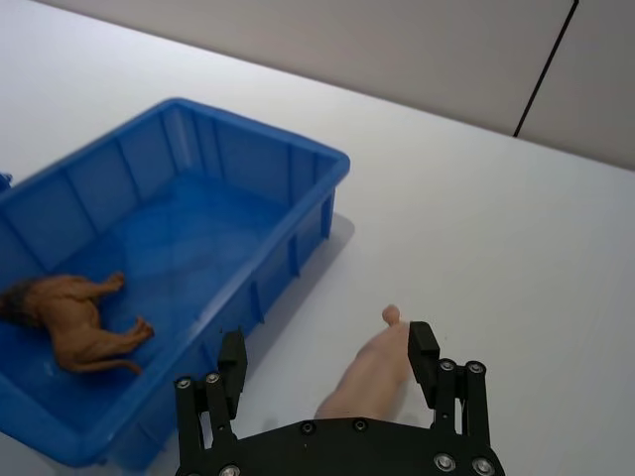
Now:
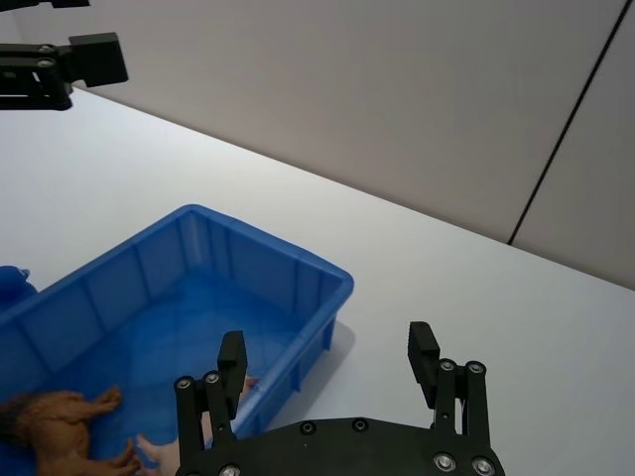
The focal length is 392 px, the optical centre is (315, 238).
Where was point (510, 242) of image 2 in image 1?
[515, 134]
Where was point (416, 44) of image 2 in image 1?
out of view
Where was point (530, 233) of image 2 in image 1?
[536, 123]
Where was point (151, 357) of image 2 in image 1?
[146, 253]
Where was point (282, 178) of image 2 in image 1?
[272, 84]
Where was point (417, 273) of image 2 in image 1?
[417, 167]
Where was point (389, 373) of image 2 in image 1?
[390, 258]
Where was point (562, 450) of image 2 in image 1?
[564, 319]
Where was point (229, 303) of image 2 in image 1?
[223, 202]
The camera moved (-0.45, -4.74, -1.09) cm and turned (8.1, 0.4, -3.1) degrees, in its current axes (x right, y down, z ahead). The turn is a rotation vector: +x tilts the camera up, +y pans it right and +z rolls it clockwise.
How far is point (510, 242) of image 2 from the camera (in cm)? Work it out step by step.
Match in image 1: (515, 134)
Lens distortion: small
With the camera's turn undone = (515, 134) rotated by (-8.1, -0.4, 3.1) degrees = (510, 202)
Disparity in y = 202 − 242 = -40 px
Pixels from centre = 202 − 238 = -36 px
Depth = (focal length × move down − pixels from centre × move ahead) / disparity = (392 × (-4.74) − (-36) × (-1.09)) / (-40) = (-1858.08 − 39.24) / (-40) = -1897.32 / (-40) = 47.4 cm
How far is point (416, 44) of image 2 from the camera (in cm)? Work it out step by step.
Match in image 1: out of view, so can't triangulate
Depth by eye ≈ 42.1 cm
